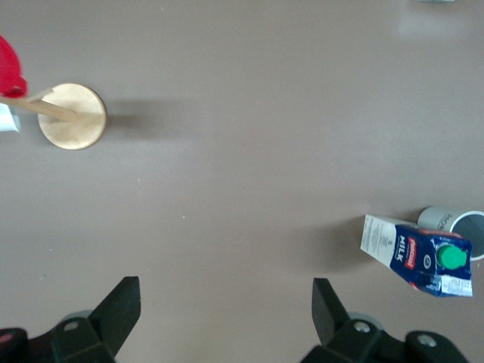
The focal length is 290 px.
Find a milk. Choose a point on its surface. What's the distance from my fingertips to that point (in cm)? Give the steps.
Where the fingertips would meet: pixel (226, 295), depth ≈ 16.4 cm
Milk: pixel (420, 257), depth ≈ 41.2 cm
Ahead = object depth - fingertip depth = 41.2 - 16.4 = 24.8 cm
Right of the fingertips ≈ 26.0 cm
Down from the fingertips ≈ 4.1 cm
Distance = √(ahead² + right² + down²) = √(24.8² + 26.0² + 4.1²) = 36.2 cm
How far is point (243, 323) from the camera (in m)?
0.594
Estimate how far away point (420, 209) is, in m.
0.586
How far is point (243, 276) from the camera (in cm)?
58.8
